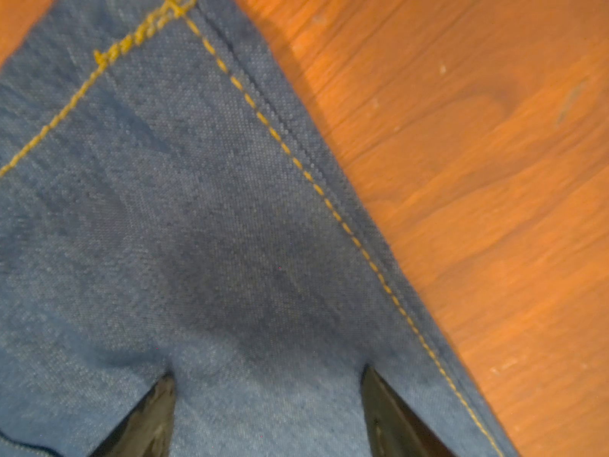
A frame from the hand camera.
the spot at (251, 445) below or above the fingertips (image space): below
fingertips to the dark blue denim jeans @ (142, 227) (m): 0.07
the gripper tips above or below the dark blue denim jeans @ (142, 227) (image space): below
